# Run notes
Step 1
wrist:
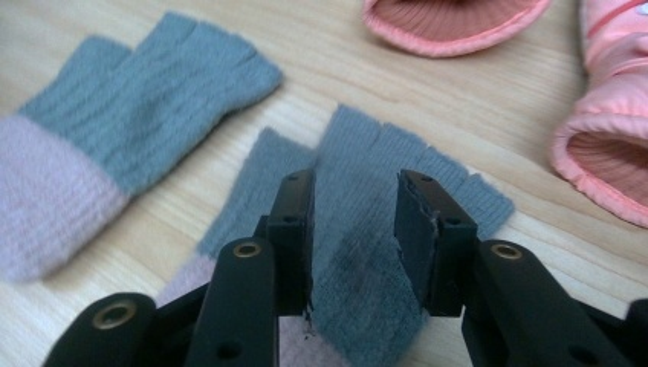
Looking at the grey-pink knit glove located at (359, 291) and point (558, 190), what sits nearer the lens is the grey-pink knit glove located at (359, 291).
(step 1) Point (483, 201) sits 15 cm from the camera.
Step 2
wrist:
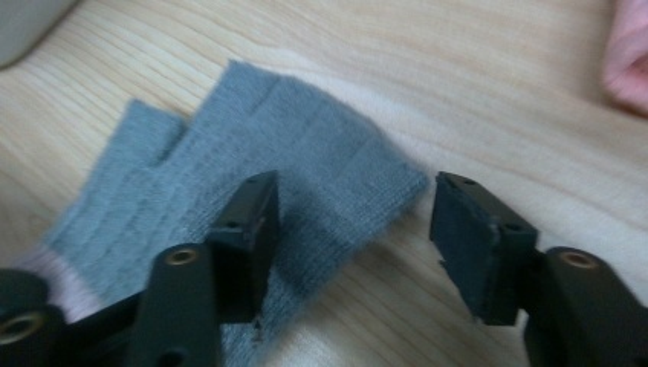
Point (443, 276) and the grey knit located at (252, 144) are 8 cm apart.
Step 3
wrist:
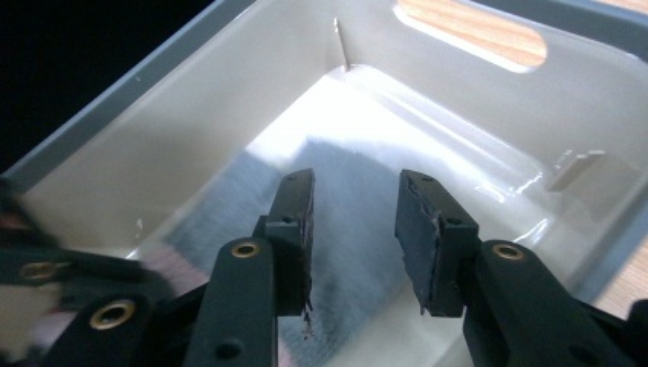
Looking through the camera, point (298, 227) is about 8 cm away.
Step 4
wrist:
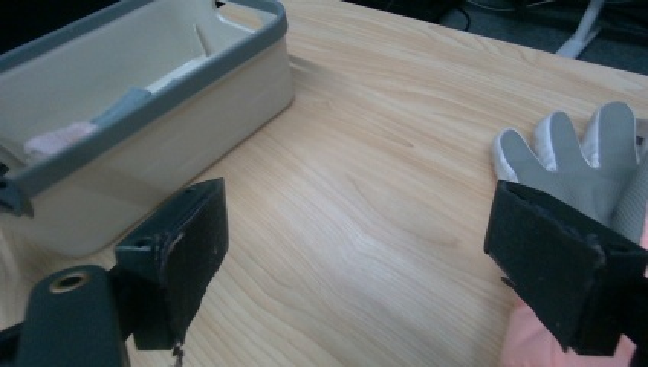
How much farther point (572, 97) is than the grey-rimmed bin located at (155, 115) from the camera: 7 cm.
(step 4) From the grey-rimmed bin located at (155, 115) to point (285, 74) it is 13 cm.
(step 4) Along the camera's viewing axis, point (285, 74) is 31 cm out.
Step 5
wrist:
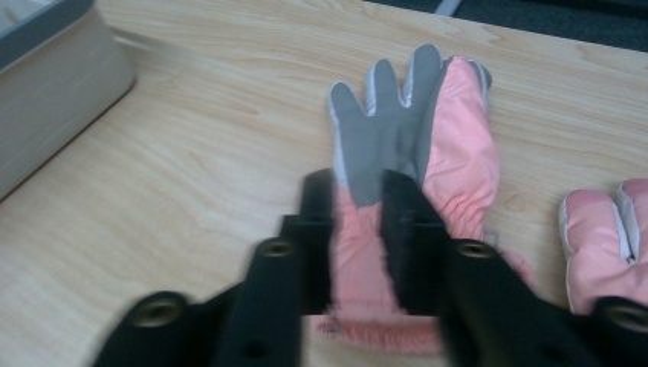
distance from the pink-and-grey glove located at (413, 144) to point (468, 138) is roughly 3 cm
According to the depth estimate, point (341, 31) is 33 cm from the camera.
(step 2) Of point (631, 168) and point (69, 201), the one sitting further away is point (69, 201).
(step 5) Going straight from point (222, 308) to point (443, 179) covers 14 cm.
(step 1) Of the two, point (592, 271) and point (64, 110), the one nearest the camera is point (592, 271).
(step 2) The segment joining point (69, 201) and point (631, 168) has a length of 22 cm.
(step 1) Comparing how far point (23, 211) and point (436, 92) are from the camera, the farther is point (436, 92).
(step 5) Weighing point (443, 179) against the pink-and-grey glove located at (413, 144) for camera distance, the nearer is point (443, 179).
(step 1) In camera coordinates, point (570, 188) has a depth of 16 cm.
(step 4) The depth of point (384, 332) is 19 cm.
